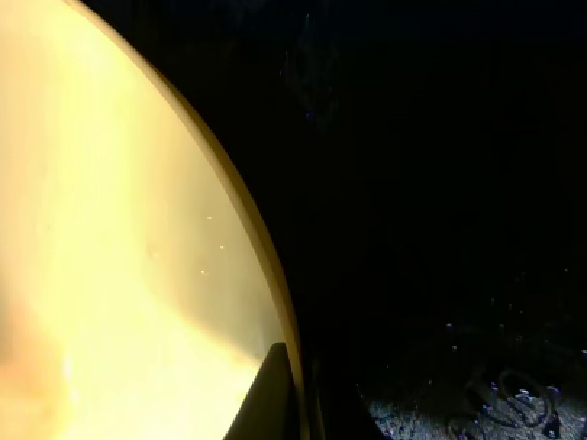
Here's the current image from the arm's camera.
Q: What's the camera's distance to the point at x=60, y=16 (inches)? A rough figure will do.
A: 4
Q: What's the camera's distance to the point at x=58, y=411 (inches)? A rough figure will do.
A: 5
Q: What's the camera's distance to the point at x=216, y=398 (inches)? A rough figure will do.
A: 4
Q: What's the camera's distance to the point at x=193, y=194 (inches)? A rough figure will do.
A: 4
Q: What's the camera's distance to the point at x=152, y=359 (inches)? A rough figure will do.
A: 5
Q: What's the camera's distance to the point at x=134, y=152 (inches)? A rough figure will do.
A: 4
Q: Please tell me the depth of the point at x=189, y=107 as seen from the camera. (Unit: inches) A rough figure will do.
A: 4
